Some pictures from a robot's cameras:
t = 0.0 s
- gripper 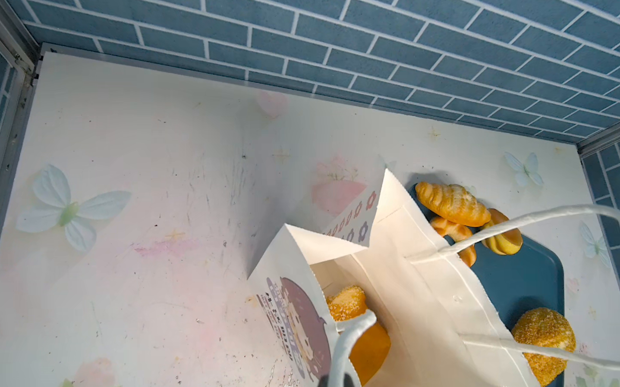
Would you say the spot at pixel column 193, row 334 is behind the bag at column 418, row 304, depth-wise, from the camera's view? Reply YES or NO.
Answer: YES.
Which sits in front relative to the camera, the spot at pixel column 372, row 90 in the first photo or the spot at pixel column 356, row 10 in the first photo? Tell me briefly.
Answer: Should be the spot at pixel column 356, row 10 in the first photo.
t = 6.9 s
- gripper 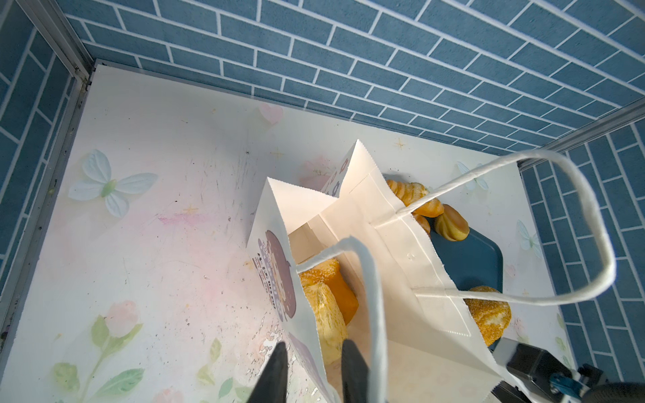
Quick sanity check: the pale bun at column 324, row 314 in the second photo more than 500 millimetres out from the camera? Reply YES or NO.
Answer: NO.
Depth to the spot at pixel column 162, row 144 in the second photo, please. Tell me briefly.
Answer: It's 419 millimetres away.
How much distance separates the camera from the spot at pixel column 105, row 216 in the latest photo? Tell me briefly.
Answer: About 362 millimetres from the camera.
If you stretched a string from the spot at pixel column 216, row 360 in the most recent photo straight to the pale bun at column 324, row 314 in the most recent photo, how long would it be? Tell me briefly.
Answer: My estimate is 219 millimetres.
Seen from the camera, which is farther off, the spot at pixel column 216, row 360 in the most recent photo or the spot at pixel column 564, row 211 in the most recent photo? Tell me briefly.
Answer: The spot at pixel column 564, row 211 in the most recent photo, I'd say.
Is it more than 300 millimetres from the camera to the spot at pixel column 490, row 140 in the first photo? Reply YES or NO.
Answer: YES.
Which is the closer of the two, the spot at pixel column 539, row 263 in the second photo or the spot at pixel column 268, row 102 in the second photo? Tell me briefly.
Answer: It's the spot at pixel column 268, row 102 in the second photo.
